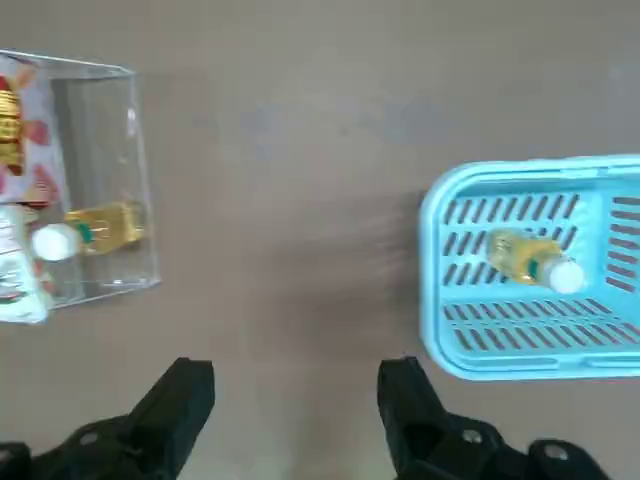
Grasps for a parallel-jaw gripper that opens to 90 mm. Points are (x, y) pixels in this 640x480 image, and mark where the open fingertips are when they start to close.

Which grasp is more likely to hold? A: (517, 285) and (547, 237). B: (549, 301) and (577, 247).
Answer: B

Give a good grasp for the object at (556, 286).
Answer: [[535, 293], [564, 245]]

